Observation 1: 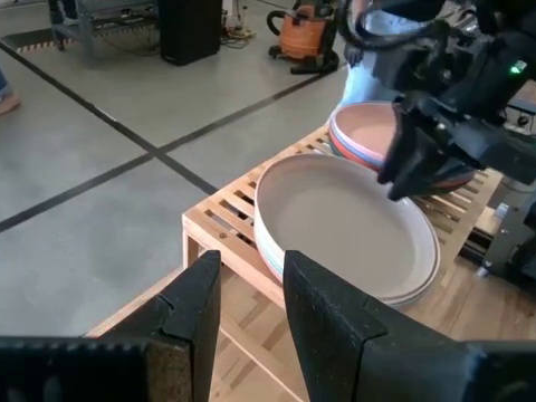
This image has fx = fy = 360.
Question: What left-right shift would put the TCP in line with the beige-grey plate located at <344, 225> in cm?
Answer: right 12 cm

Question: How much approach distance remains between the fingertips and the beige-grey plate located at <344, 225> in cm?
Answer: 28 cm

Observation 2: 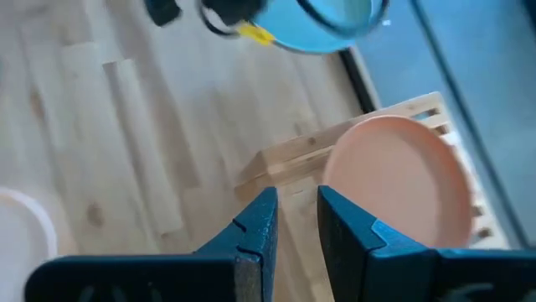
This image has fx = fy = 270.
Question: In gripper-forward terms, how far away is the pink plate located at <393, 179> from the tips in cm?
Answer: 19 cm

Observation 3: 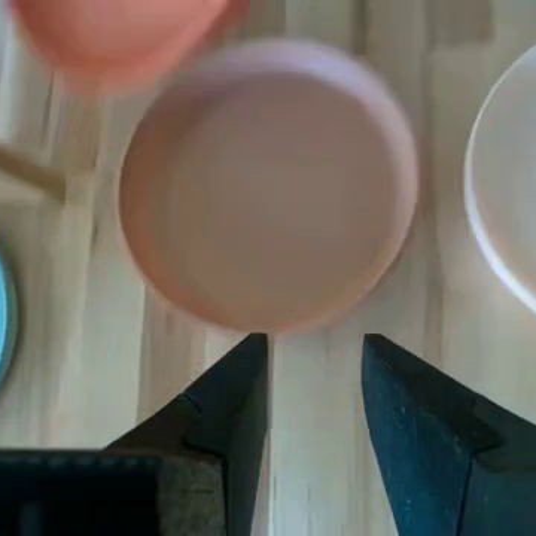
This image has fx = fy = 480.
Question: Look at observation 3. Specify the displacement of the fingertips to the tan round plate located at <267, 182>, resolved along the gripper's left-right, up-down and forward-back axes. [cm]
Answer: left 2 cm, up 0 cm and forward 22 cm

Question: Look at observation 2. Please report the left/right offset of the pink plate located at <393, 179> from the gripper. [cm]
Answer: right 13 cm

